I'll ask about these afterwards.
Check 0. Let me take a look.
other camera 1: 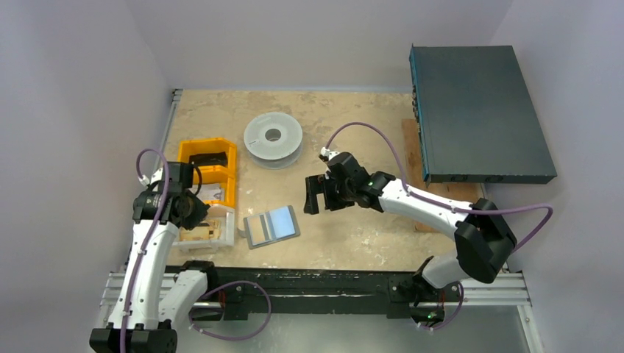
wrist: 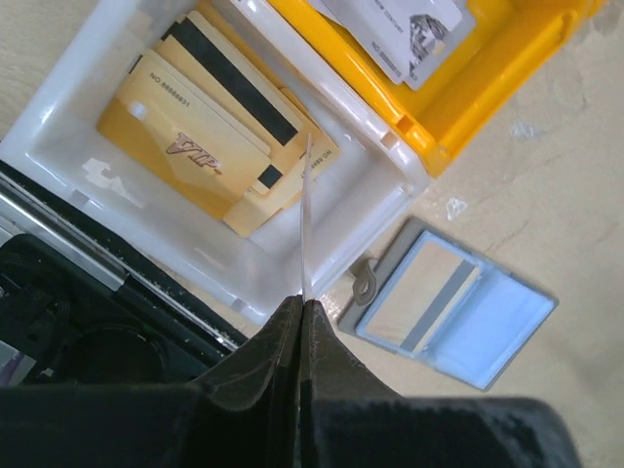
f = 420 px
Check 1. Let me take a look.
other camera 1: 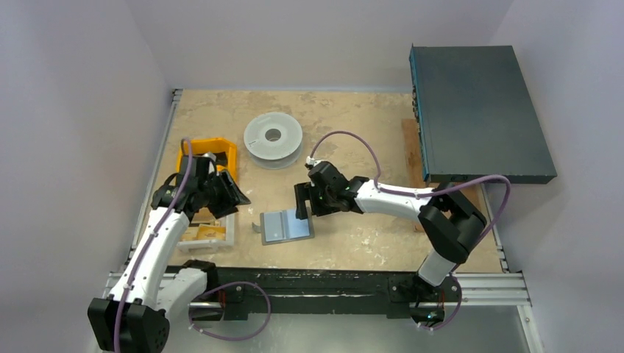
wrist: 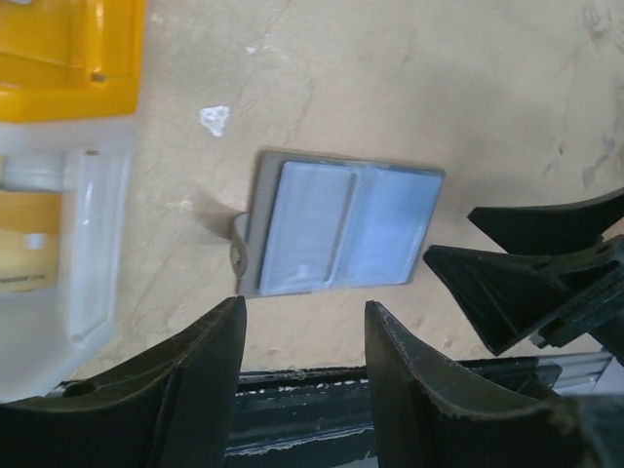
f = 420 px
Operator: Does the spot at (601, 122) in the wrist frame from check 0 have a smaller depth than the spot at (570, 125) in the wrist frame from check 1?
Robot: Yes.
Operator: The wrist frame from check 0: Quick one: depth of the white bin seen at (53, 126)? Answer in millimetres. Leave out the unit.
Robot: 178
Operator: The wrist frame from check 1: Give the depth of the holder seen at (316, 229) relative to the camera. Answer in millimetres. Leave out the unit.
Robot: 288
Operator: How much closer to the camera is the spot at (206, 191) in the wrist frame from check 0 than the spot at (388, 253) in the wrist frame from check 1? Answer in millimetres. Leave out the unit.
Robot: 76
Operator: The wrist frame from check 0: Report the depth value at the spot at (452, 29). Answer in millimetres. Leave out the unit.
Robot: 240
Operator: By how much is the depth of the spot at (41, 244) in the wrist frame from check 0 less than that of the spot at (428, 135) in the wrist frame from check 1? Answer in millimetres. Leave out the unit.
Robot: 49
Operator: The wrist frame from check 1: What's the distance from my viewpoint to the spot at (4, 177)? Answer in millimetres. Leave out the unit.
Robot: 197
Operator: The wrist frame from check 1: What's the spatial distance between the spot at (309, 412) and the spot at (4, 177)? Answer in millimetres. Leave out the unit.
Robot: 301
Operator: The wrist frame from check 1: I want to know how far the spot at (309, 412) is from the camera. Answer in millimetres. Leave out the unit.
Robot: 384
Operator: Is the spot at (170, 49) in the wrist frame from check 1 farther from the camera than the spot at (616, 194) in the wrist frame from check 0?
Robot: No.
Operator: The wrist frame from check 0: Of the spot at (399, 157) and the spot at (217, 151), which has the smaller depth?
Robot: spot at (399, 157)
